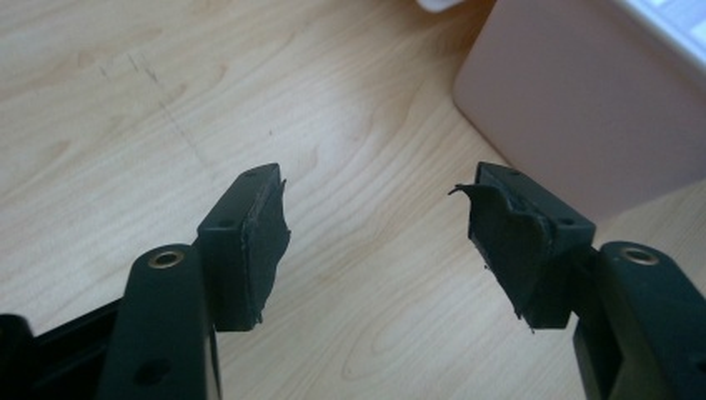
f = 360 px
**Question:** Need the closer of the surface at column 122, row 167 and the surface at column 680, row 42 to the camera.
**Answer:** The nearer one is the surface at column 680, row 42.

**Question:** More than 90 mm between the camera and the surface at column 473, row 362? (Y/N)
**Answer:** Y.

**Question:** Could you estimate how far the surface at column 343, row 337 is from the camera?
**Answer:** I'd say 210 mm.

**Question:** What is the depth value of the surface at column 5, row 164?
**Answer:** Depth: 222 mm.

**Question:** Identify whichever of the surface at column 298, row 274 and the surface at column 382, row 32 lies farther from the camera.
**Answer:** The surface at column 382, row 32 sits farther back.

**Question:** How far is the surface at column 473, row 362 from the surface at column 122, row 167?
**Answer:** Around 251 mm.

